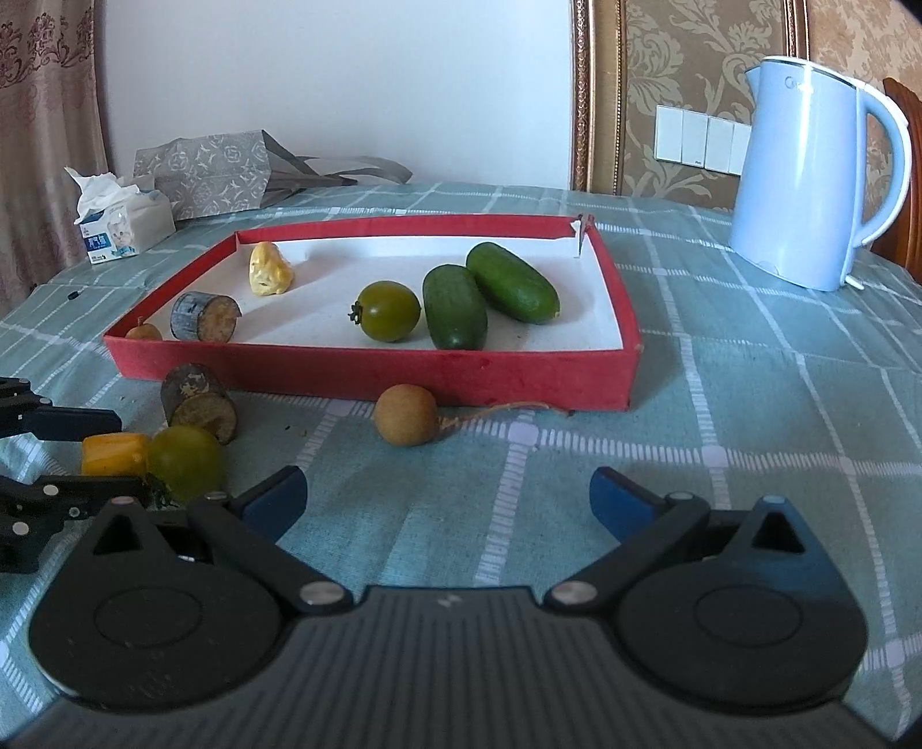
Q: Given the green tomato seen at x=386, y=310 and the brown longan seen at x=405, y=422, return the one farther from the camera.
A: the green tomato
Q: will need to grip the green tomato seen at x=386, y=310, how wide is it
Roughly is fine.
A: 4cm
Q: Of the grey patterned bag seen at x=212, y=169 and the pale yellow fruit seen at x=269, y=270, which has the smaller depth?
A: the pale yellow fruit
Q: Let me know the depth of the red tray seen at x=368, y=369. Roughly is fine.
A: 19cm
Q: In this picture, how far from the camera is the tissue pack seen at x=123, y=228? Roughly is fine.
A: 44cm
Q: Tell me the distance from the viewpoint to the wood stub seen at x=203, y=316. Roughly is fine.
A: 23cm
